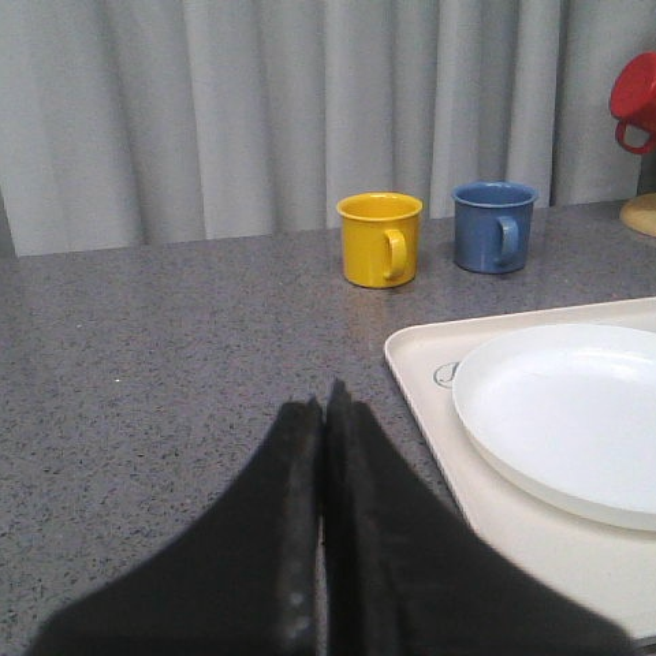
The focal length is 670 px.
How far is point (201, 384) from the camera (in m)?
0.46
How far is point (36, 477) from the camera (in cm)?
37.5
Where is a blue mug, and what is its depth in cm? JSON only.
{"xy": [492, 211], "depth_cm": 58.2}
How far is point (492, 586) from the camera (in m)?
0.06
